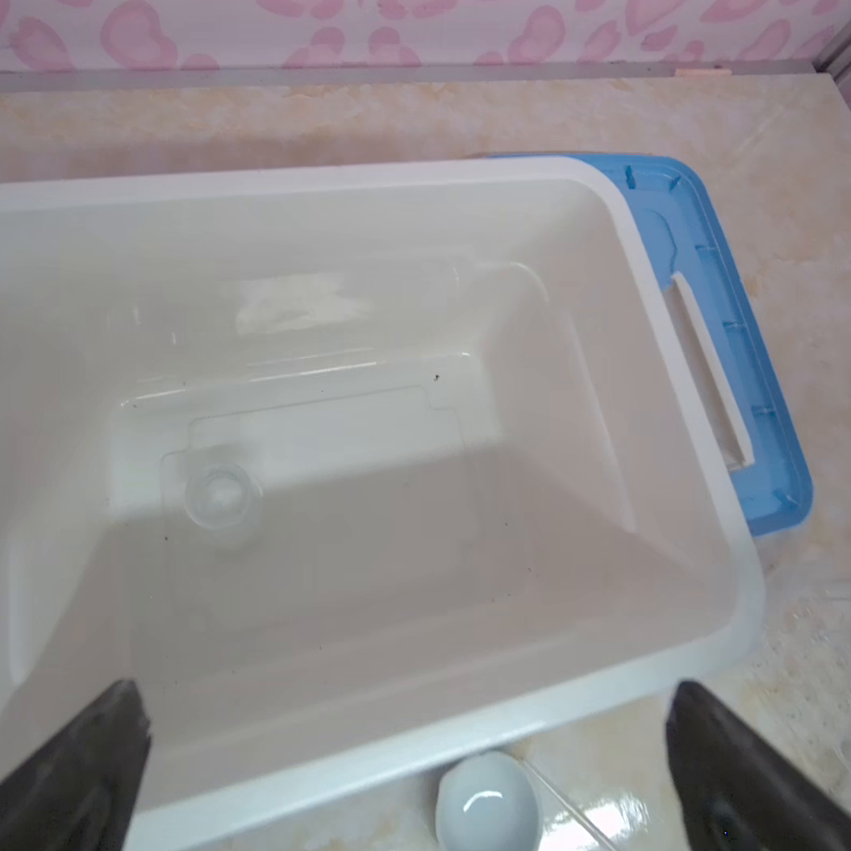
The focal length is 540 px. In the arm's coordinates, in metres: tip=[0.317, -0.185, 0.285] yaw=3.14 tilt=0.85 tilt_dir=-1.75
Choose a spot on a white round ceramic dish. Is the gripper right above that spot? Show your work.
White round ceramic dish: at (488, 801)
Going straight down, the gripper lands at: (311, 652)
Offset right in the picture: about 0.111 m
Offset up in the picture: about -0.081 m
Picture right, in the arm's axes = (cos(yaw), sin(yaw)) = (cos(3.14), sin(3.14)) = (-1.000, 0.002)
Picture up, in the arm's axes = (-sin(yaw), cos(yaw)) = (-0.002, -1.000)
Move = offset right * picture right + offset up * picture up = 0.111 * (-1.000, 0.002) + (-0.081) * (-0.002, -1.000) = (-0.111, 0.081) m
New position = tip + move = (0.317, -0.185) + (-0.111, 0.081) = (0.206, -0.104) m
Length of the move = sqrt((-0.111)^2 + 0.081^2) = 0.137 m
Lined up (within 0.02 m)? 0.137 >= 0.02, so no
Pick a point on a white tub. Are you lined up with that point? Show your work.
White tub: at (385, 334)
Going straight down, the gripper lands at: (311, 652)
Offset right in the picture: about 0.041 m
Offset up in the picture: about 0.195 m
Picture right, in the arm's axes = (cos(yaw), sin(yaw)) = (cos(3.14), sin(3.14)) = (-1.000, 0.002)
Picture up, in the arm's axes = (-sin(yaw), cos(yaw)) = (-0.002, -1.000)
Move = offset right * picture right + offset up * picture up = 0.041 * (-1.000, 0.002) + 0.195 * (-0.002, -1.000) = (-0.041, -0.195) m
New position = tip + move = (0.317, -0.185) + (-0.041, -0.195) = (0.276, -0.380) m
Length of the move = sqrt((-0.041)^2 + (-0.195)^2) = 0.199 m
Lined up (within 0.02 m)? 0.199 >= 0.02, so no
